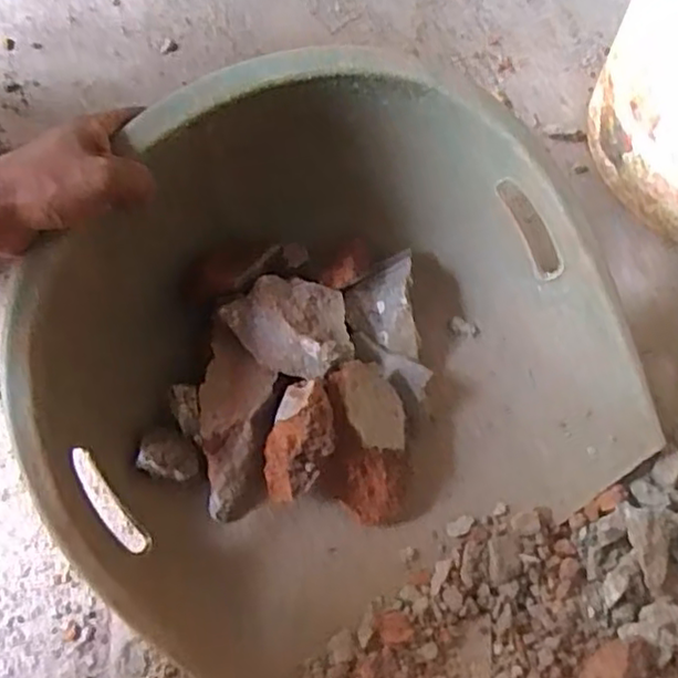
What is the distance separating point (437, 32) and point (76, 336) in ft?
1.59

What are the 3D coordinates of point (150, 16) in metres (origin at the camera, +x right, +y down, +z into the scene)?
(-0.187, -0.321, 0.730)

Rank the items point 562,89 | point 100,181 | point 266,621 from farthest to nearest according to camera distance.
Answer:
point 562,89
point 266,621
point 100,181

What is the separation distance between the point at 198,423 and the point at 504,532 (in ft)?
0.79

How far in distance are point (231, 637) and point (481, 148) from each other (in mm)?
401

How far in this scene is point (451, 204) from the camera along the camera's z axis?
0.59 meters

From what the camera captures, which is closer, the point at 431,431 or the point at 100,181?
the point at 100,181

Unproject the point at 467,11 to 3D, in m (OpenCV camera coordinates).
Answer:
(0.137, -0.350, 0.767)

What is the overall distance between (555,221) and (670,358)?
164mm

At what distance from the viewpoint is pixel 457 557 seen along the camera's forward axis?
1.756 feet

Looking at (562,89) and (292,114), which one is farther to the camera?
(562,89)

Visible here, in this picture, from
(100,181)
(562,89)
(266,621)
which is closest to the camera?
(100,181)

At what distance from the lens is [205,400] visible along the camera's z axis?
542mm

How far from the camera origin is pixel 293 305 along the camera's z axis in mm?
551

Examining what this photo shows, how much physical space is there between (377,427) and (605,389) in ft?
0.62

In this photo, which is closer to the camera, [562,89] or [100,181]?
[100,181]

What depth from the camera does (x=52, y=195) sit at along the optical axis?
428 millimetres

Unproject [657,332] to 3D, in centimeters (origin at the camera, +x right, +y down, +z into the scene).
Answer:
(27.8, -0.6, 62.2)

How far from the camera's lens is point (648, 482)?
55.7 centimetres

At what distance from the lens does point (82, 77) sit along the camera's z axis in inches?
27.65

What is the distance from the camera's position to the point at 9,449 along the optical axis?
58.3 cm

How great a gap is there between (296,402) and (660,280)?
0.36m

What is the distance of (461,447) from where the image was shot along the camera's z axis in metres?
0.57
